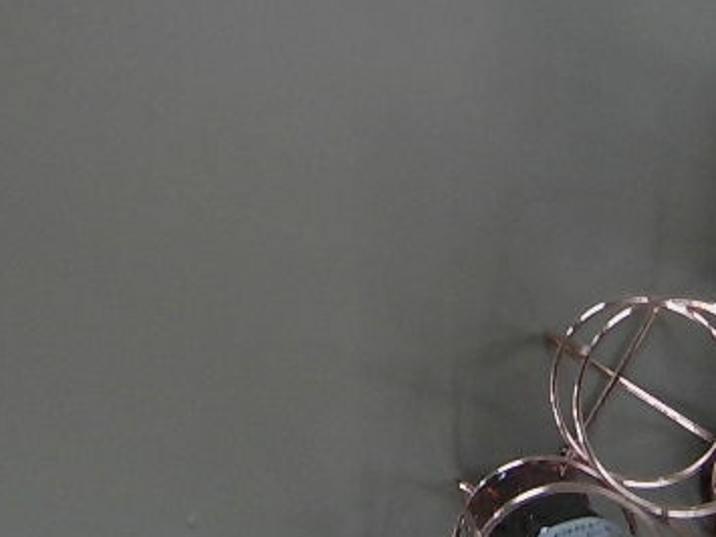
Operator: How far is the spot at pixel column 128, row 267 to the spot at pixel column 628, row 114?
(1) 42.0 centimeters
(2) 18.3 centimeters
(3) 27.8 centimeters
Robot: (3) 27.8 centimeters
Operator: Need depth of the spot at pixel column 128, row 267 from the camera.
(1) 49.8 centimeters
(2) 78.0 centimeters
(3) 122.3 centimeters
Robot: (1) 49.8 centimeters
Operator: Depth of the spot at pixel column 628, row 114 from the viewer?
(1) 81.4 centimeters
(2) 134.0 centimeters
(3) 220.6 centimeters
(4) 49.5 centimeters
Robot: (4) 49.5 centimeters
Operator: How far does the spot at pixel column 622, row 433 lie from the point of view of this shot?
(1) 100.5 centimeters
(2) 49.0 centimeters
Robot: (2) 49.0 centimeters
Operator: Guess how far the spot at pixel column 222, row 281 is from the lens.
(1) 86.6 centimeters
(2) 49.7 centimeters
(3) 28.5 centimeters
(4) 16.4 centimeters
Robot: (2) 49.7 centimeters
Operator: Distance between the spot at pixel column 622, row 433 and the spot at pixel column 479, row 378 please
(1) 12.1 centimeters
(2) 18.3 centimeters
(3) 7.9 centimeters
(4) 5.2 centimeters
Robot: (3) 7.9 centimeters
Operator: How far away from the viewer does the spot at pixel column 479, row 378 sit?
(1) 92.1 centimeters
(2) 49.3 centimeters
Robot: (2) 49.3 centimeters
Operator: I need to know: is the spot at pixel column 307, row 364 over 100 centimeters from the camera?
(1) No
(2) Yes
Robot: (1) No
